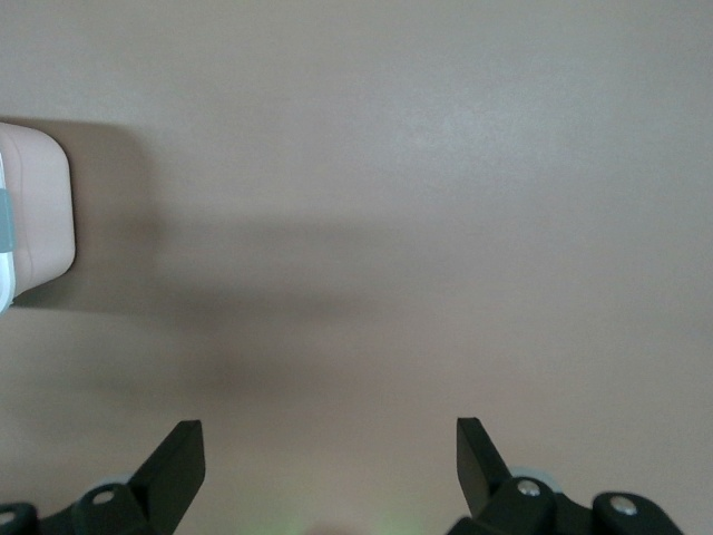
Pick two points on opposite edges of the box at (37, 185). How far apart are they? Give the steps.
True size ≈ 18.1 cm
Edge pixels: (37, 130), (37, 285)
Size in the image = 285 − 130 = 155 px
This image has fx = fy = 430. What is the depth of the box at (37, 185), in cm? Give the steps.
Distance = focal length × true size / size in the image = 430 × 18.1 / 155 = 50.2 cm
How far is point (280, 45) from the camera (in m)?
0.51
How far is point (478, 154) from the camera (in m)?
0.52
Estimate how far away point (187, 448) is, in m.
0.14
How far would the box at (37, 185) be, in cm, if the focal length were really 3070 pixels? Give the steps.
Distance = focal length × true size / size in the image = 3070 × 18.1 / 155 = 358.5 cm
